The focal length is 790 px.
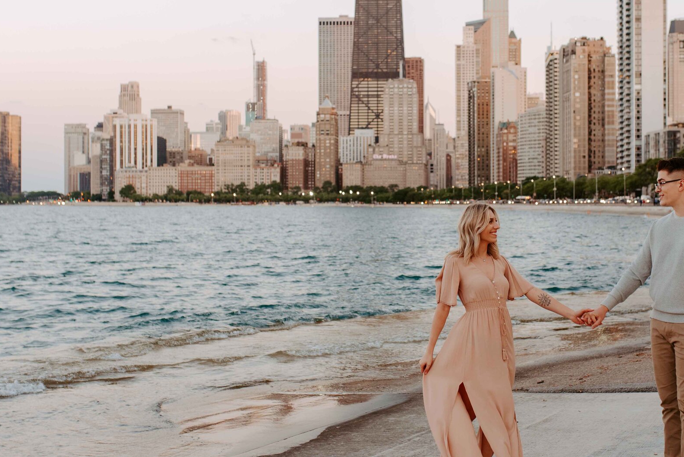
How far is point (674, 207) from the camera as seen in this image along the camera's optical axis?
5.13 meters

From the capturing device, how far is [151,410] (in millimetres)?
10779

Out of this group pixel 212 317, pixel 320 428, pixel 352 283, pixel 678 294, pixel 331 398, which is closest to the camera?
pixel 678 294

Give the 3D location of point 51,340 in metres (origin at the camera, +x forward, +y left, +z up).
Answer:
(20.20, 6.99, -2.70)

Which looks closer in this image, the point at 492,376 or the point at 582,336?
the point at 492,376

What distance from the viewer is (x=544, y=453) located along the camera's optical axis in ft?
20.7

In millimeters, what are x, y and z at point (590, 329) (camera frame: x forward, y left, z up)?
(16907, -5399, -2198)

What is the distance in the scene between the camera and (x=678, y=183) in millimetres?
5007

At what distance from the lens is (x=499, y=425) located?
5146mm

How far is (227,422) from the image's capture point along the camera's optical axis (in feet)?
31.6

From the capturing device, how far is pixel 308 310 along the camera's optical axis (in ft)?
80.3

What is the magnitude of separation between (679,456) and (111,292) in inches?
1137

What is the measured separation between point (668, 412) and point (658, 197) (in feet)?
4.75

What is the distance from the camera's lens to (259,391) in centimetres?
1172

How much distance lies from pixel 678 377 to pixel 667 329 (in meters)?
0.31

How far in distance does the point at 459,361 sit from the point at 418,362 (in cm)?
847

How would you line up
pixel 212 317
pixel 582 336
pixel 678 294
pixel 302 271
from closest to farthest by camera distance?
pixel 678 294 → pixel 582 336 → pixel 212 317 → pixel 302 271

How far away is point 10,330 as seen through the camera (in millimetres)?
22202

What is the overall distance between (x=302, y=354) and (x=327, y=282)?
18.8m

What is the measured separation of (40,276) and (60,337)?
70.8ft

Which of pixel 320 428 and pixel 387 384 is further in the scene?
pixel 387 384

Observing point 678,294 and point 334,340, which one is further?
point 334,340

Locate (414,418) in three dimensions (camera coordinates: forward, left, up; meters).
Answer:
(8.60, -0.78, -2.04)
